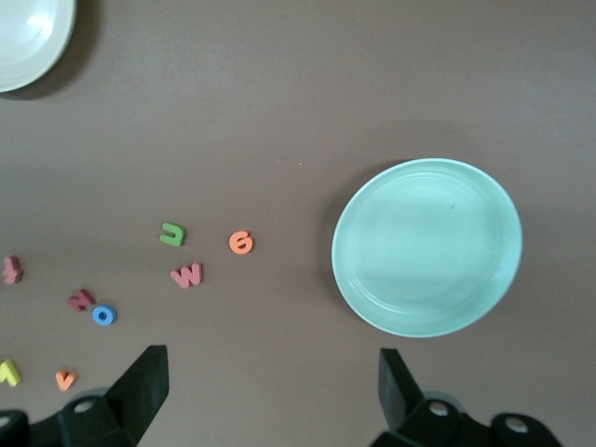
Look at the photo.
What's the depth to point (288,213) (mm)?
Roughly 400 mm from the viewpoint.
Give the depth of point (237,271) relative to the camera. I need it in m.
About 0.419 m from the camera.
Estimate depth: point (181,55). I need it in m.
Approximately 0.364 m.
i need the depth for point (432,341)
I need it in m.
0.431 m or so.
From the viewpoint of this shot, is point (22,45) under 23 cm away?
Nope.
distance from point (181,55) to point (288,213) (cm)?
Best guess: 19.6 cm.
